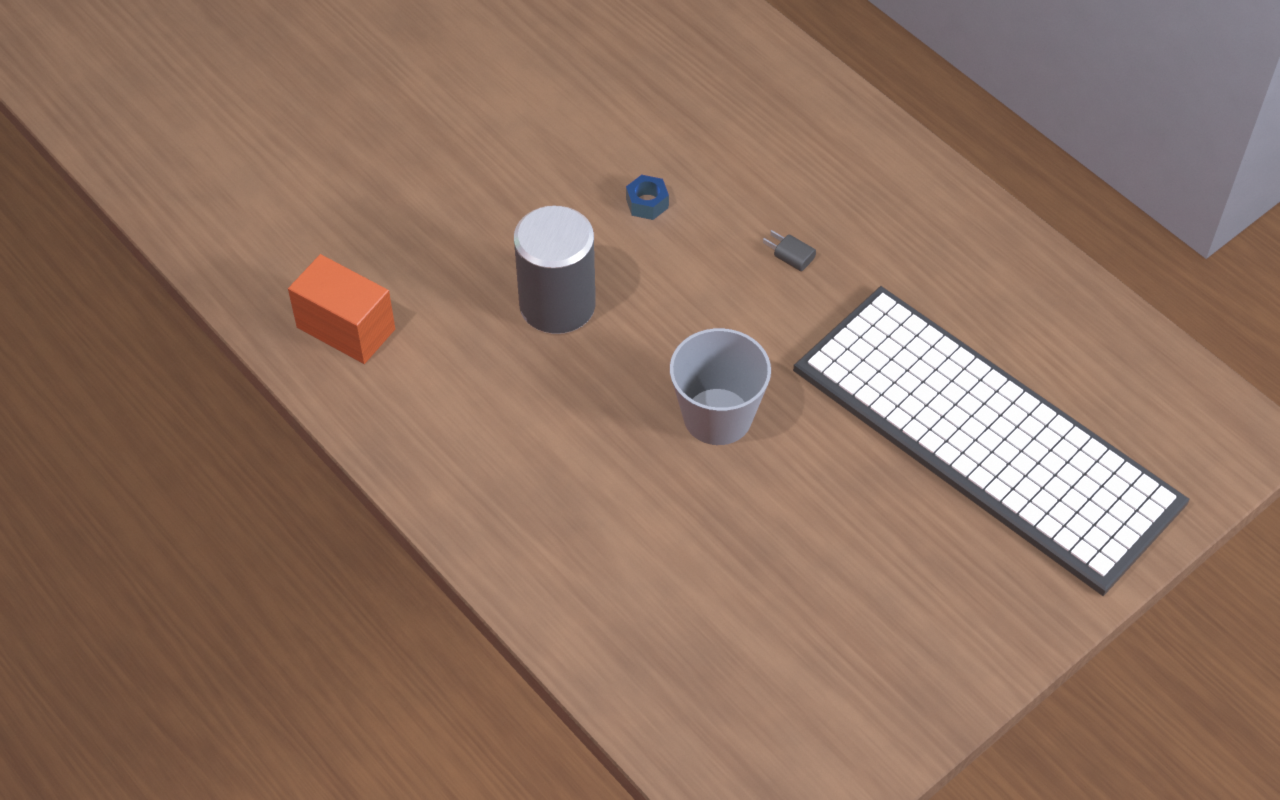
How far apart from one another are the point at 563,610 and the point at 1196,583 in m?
1.25

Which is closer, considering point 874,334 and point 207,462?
point 874,334

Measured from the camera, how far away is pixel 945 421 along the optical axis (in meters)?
1.87

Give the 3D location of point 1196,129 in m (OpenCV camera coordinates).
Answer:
(0.793, -0.385, 2.891)

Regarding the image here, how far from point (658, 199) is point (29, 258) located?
1.38m

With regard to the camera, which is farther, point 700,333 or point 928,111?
point 928,111

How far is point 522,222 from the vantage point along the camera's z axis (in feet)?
6.18

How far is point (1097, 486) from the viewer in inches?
72.02

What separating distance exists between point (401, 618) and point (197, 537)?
1.023 ft

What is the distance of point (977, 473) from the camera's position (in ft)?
6.03

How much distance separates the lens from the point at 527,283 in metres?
1.90

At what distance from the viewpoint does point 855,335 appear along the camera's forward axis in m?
1.93

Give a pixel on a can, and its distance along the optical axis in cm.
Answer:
(555, 269), 186.2 cm

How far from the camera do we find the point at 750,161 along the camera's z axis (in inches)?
81.67

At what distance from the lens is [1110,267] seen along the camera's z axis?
302.9 cm

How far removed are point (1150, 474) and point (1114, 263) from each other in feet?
4.09

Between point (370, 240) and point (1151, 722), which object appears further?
point (1151, 722)

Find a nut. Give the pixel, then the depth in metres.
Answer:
[647, 188], 2.041 metres

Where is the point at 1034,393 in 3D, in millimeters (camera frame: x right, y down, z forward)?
(368, -6, 1892)
